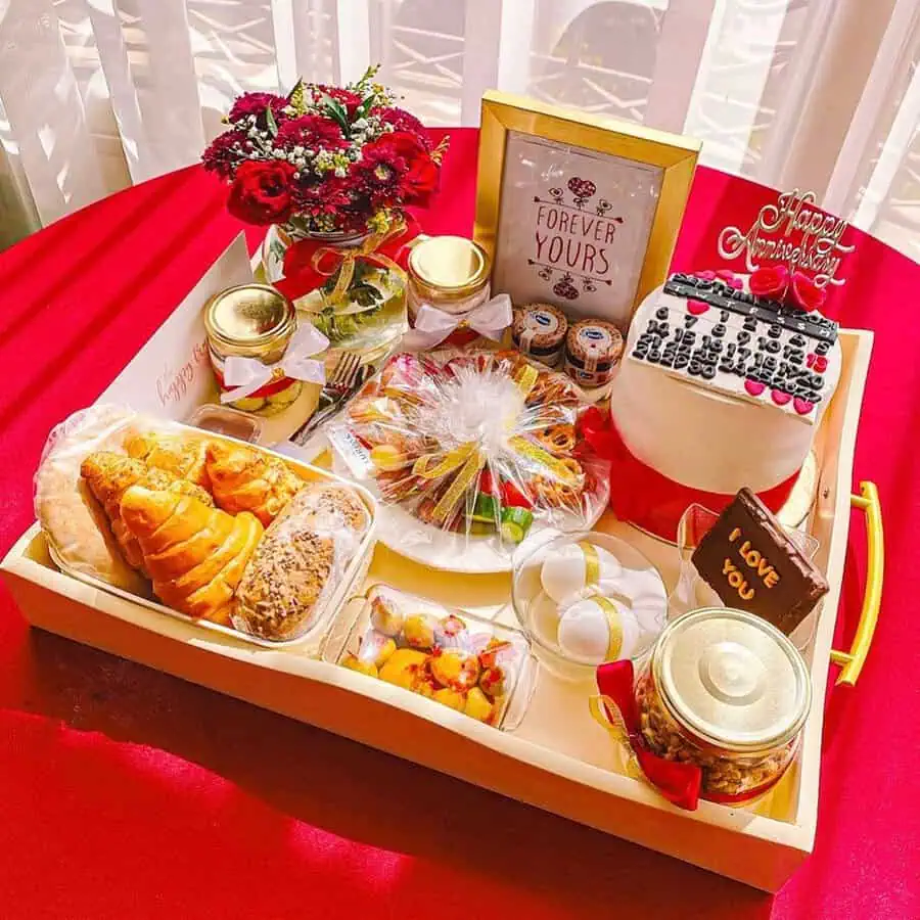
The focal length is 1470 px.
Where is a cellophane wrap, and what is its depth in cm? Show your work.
Pixel: (473, 447)
Opposite edges: (340, 416), (606, 477)
Size in pixels = √((606 − 340)² + (477 − 416)²) = 273 px
Physical size ≈ 19.4 cm
Depth = focal length × physical size / size in pixels = 1470 × 19.4 / 273 = 104.5 cm
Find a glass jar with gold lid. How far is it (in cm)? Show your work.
Pixel: (725, 701)
Opposite edges: (696, 611), (755, 795)
Size in pixels = √((755 − 696)² + (795 − 611)²) = 193 px
Physical size ≈ 11.0 cm
Depth = focal length × physical size / size in pixels = 1470 × 11.0 / 193 = 83.8 cm
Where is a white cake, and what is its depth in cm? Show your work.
Pixel: (723, 384)
Opposite edges: (612, 386), (835, 382)
Size in pixels = √((835 − 612)² + (386 − 382)²) = 223 px
Physical size ≈ 14.5 cm
Depth = focal length × physical size / size in pixels = 1470 × 14.5 / 223 = 95.6 cm
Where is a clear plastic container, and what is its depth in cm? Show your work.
Pixel: (435, 654)
Opposite edges: (337, 617), (534, 689)
Size in pixels = √((534 − 337)² + (689 − 617)²) = 210 px
Physical size ≈ 13.2 cm
Depth = focal length × physical size / size in pixels = 1470 × 13.2 / 210 = 92.4 cm
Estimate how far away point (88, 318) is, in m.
1.152
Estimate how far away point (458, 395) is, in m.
1.058
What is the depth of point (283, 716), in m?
0.938
